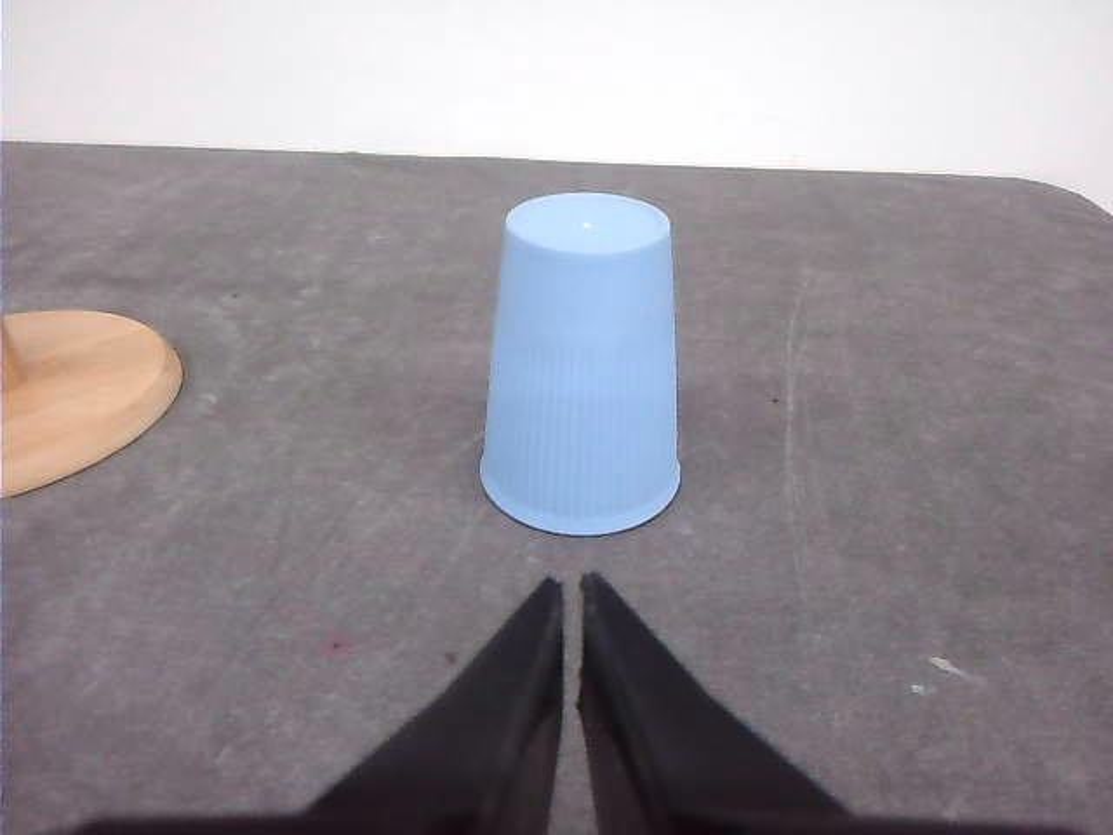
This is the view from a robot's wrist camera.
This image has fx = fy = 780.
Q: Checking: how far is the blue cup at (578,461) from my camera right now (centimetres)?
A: Roughly 28.2 centimetres.
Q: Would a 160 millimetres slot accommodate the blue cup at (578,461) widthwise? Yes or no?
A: yes
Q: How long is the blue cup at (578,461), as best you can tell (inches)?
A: It measures roughly 4.9 inches.
